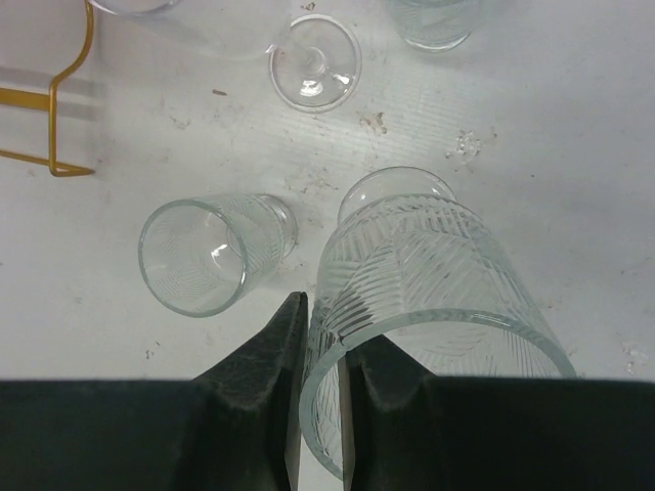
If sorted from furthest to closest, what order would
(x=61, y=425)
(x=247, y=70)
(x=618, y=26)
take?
1. (x=247, y=70)
2. (x=618, y=26)
3. (x=61, y=425)

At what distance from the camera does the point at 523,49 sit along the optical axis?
29.4 centimetres

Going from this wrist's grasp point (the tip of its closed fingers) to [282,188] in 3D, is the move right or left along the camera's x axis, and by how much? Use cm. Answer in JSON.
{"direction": "left", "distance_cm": 3.3}

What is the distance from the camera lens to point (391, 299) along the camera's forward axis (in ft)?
0.355

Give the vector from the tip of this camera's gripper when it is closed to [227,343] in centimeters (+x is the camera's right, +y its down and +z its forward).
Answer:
(-8.4, 6.6, 23.5)

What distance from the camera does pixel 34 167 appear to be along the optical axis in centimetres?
39.3

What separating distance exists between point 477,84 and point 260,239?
184mm

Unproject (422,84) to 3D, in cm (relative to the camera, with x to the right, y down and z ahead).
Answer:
(6.7, -11.4, 31.2)

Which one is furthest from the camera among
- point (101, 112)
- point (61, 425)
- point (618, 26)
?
point (101, 112)

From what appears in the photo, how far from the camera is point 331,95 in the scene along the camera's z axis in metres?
0.326

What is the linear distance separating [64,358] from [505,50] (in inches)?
18.16

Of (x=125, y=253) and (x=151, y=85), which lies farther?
(x=125, y=253)

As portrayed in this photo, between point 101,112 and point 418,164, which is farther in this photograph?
point 101,112

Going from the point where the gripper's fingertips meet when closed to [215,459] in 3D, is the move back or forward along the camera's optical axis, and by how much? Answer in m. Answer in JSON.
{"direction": "back", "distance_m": 0.108}

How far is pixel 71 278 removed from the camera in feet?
1.334

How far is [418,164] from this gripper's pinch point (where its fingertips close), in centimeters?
20.1

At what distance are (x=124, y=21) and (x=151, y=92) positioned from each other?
5.8 cm

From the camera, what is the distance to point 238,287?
24.5 cm

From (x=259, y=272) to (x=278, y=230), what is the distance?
0.129ft

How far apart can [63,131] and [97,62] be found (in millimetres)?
67

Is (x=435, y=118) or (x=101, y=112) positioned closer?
(x=435, y=118)

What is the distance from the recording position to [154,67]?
1.153ft

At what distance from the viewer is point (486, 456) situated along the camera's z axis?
3.0cm

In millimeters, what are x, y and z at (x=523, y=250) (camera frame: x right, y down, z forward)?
(141, 3, 318)

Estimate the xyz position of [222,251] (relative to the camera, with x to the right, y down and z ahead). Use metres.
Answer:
(-0.063, 0.003, 0.270)

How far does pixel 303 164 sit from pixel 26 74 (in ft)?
0.840

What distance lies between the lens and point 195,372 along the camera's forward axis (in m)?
0.397
